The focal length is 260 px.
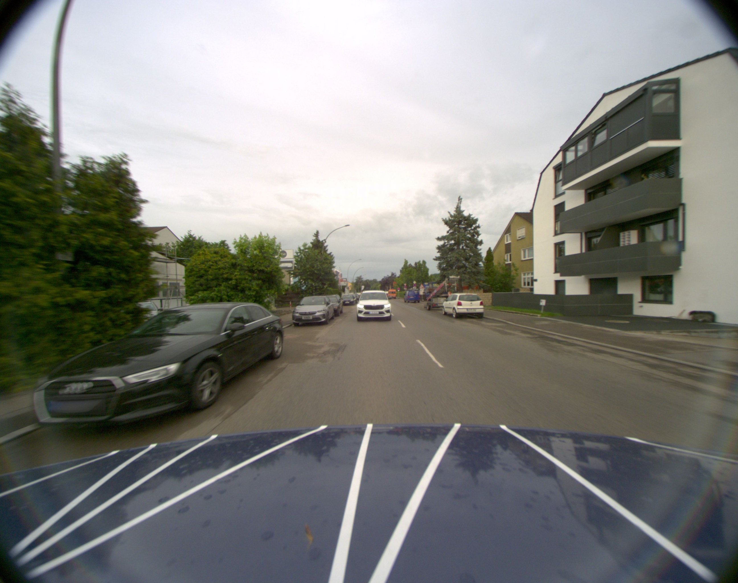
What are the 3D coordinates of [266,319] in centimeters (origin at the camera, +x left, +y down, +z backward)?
(243, 60, -606)

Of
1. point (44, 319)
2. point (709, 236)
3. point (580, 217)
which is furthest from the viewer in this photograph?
point (580, 217)

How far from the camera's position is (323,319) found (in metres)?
12.3

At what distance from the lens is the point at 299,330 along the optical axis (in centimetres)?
1211

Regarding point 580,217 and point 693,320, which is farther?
point 580,217

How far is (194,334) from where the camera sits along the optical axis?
5.23 metres

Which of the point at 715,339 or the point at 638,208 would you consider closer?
the point at 715,339

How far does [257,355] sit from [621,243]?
18.5 m

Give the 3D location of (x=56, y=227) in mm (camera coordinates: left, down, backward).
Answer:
(5474, -1173, -4523)

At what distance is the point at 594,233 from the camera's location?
52.2 ft

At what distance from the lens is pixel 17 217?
14.4 ft

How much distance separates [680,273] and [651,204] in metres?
3.42

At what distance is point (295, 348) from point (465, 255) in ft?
81.6

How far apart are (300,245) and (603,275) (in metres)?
27.4

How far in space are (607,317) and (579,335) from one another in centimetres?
625

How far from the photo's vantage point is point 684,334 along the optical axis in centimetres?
904

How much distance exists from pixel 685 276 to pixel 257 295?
20340 mm

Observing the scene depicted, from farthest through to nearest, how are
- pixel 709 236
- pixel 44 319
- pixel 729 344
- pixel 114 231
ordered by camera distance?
1. pixel 709 236
2. pixel 729 344
3. pixel 114 231
4. pixel 44 319

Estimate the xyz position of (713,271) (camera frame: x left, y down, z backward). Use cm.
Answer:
(-1397, -93, -1056)

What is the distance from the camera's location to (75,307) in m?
4.96

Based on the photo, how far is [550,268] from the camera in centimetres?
1997

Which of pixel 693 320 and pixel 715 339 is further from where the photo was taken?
pixel 693 320

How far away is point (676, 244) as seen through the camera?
11.6 m
